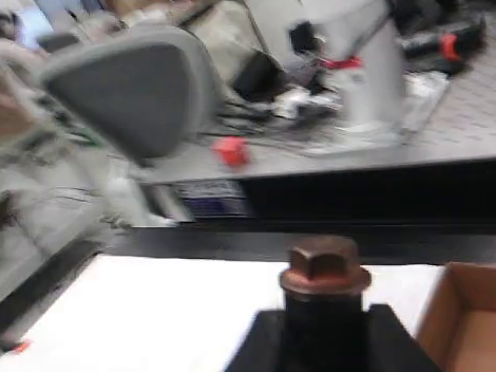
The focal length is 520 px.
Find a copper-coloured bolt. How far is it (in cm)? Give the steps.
Pixel: (325, 268)
Opposite edges: (325, 236), (325, 295)
Apparent size = 295 − 236 = 59 px
True size ≈ 1.3 cm
Distance from the camera = focal length × true size / apparent size = 520 × 1.3 / 59 = 11.5 cm
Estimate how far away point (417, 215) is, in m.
0.629
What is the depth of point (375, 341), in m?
0.107
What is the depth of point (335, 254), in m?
0.105
